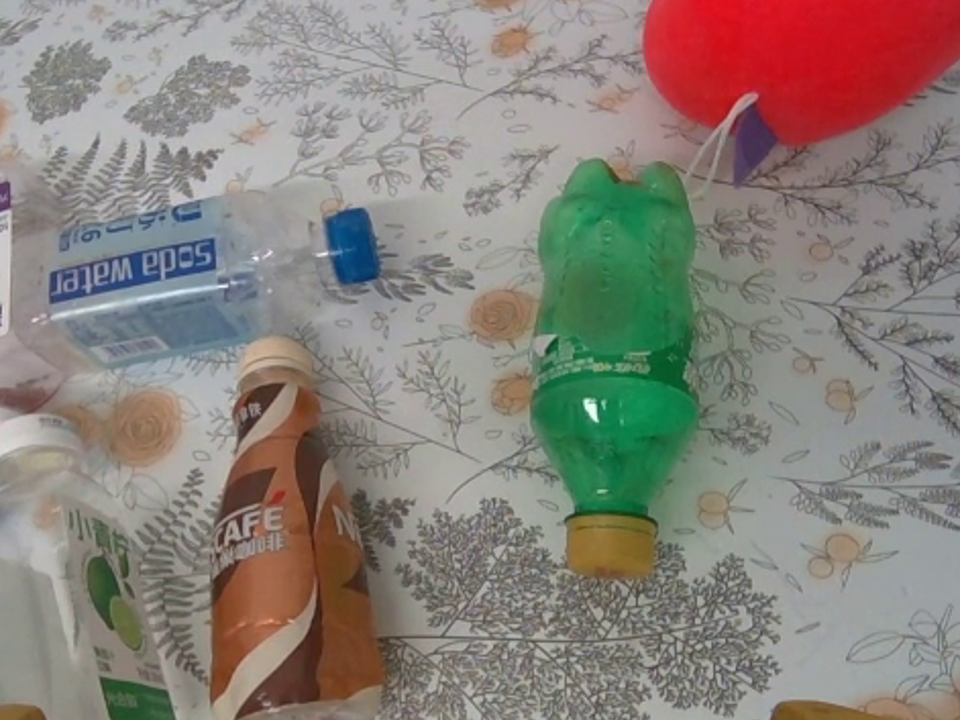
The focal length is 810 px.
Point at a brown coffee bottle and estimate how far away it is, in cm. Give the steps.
Location: (290, 576)
Edges: (212, 542), (361, 542)
Size in the image = 361 - 212 = 149 px
Real size ≈ 5.4 cm
Depth = focal length * real size / size in the image = 810 * 5.4 / 149 = 29.4 cm
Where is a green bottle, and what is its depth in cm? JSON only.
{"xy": [614, 351], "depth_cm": 27.8}
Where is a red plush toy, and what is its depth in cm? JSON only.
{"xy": [820, 35], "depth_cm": 28.8}
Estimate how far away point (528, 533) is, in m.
0.323
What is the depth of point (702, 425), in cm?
32.4
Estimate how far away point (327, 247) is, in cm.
34.6
